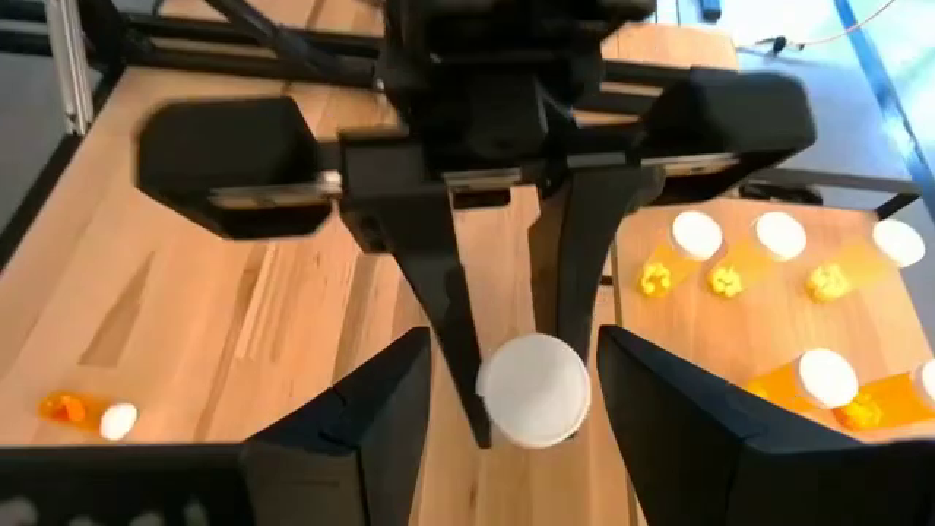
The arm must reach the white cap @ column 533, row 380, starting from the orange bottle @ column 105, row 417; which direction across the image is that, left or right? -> right
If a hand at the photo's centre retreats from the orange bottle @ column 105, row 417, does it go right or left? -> right
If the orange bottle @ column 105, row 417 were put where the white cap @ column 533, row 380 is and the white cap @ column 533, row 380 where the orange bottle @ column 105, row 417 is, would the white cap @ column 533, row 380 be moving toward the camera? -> no
